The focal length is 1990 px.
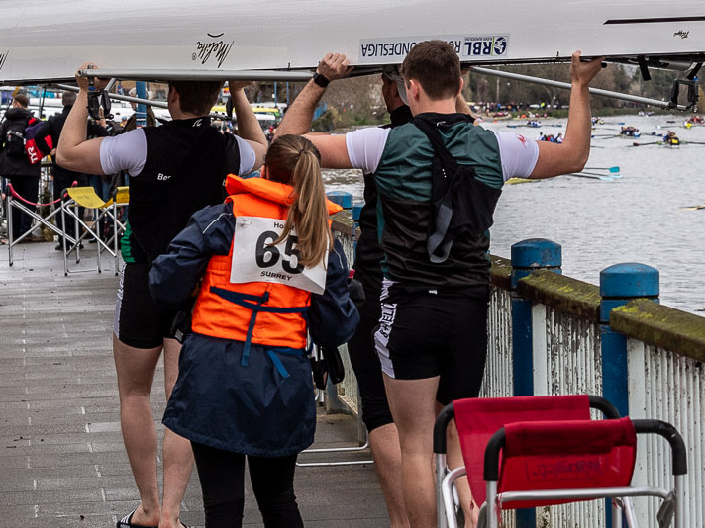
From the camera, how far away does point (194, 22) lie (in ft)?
26.5

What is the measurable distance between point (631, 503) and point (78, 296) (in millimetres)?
17102

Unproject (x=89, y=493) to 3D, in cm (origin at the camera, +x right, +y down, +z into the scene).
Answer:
(-129, 114, 1022)

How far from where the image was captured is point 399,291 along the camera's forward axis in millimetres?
6897

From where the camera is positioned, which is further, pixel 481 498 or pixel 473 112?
pixel 473 112

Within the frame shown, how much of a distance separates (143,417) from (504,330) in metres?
1.60

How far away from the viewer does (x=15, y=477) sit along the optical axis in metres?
10.8

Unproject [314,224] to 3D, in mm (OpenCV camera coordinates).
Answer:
(-122, -129, 6574)

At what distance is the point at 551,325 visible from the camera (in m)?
7.50

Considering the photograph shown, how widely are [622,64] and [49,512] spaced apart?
3.70m

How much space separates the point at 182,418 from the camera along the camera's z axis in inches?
259

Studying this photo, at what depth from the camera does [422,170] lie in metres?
6.77

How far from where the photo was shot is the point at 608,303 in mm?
6555

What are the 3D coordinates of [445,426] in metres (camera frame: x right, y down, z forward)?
(0.27, 0.47, 5.82)

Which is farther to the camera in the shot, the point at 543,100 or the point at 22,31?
the point at 543,100

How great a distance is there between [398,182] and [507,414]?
138 centimetres

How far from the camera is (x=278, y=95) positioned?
621 inches

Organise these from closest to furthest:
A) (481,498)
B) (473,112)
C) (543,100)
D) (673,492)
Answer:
(673,492) → (481,498) → (473,112) → (543,100)

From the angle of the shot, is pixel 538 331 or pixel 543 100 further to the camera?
pixel 543 100

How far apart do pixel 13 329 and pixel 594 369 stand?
1292 centimetres

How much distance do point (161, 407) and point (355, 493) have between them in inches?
163

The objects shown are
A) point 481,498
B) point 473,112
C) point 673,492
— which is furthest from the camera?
point 473,112

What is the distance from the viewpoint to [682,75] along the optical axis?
7.67m
